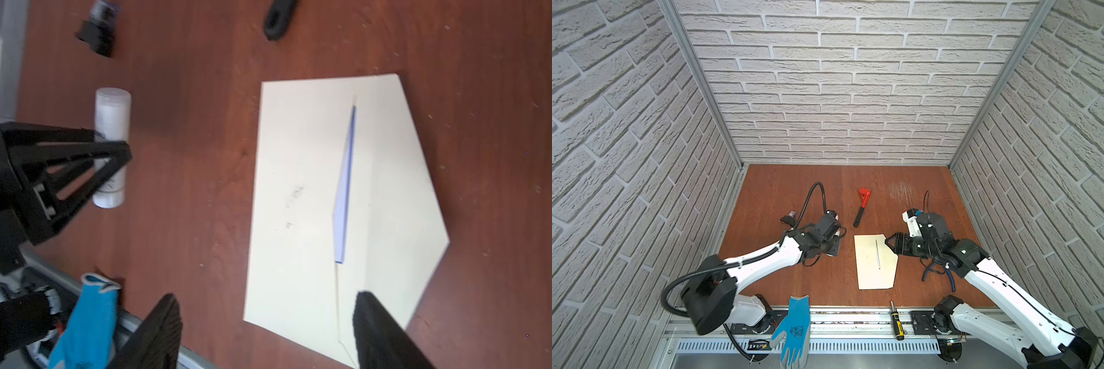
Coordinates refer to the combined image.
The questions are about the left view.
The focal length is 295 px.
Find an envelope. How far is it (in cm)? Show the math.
Location: (299, 166)
Edge pixels: (252, 212), (445, 226)
Size in the image = sqrt((445 - 252)^2 + (226 - 212)^2) = 194 px
Physical size ≈ 16.3 cm
Depth = focal length * physical size / size in the image = 295 * 16.3 / 194 = 24.8 cm
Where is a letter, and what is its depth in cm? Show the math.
Location: (345, 193)
Edge pixels: (252, 211), (444, 226)
Size in the image = sqrt((444 - 252)^2 + (226 - 211)^2) = 193 px
Physical size ≈ 16.4 cm
Depth = focal length * physical size / size in the image = 295 * 16.4 / 193 = 25.1 cm
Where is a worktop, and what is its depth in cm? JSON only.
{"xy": [546, 66], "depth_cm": 19.2}
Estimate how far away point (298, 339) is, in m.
0.26
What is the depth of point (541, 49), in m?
0.19
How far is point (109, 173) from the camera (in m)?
0.25
